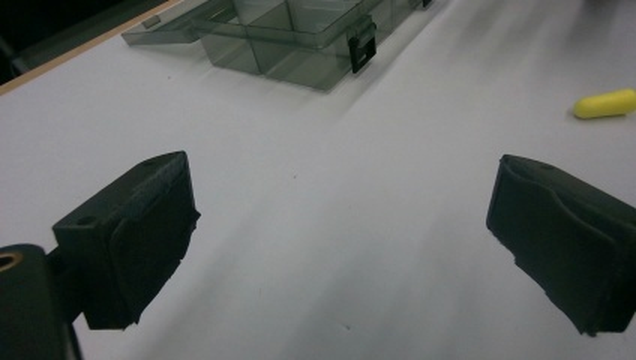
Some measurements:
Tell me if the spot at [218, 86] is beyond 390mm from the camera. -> Nope.
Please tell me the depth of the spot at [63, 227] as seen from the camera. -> 62mm.
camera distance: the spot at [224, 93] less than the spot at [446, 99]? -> Nope.
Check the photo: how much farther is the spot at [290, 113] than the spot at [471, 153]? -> 51mm.
